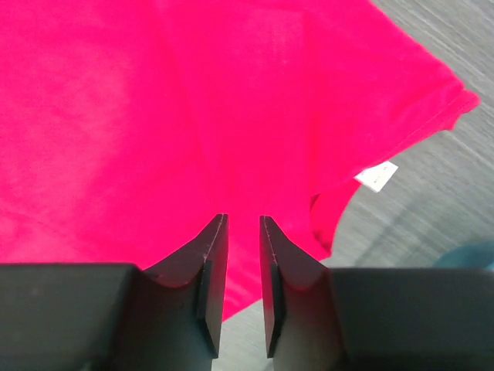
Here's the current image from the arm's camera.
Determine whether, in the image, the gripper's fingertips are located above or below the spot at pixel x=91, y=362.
above
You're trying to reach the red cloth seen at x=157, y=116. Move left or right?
left
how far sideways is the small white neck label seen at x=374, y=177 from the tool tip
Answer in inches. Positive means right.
4
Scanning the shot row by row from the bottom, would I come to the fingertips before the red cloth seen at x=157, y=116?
yes
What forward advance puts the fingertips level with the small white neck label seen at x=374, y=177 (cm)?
8
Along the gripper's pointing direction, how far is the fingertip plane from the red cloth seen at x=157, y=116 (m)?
0.11
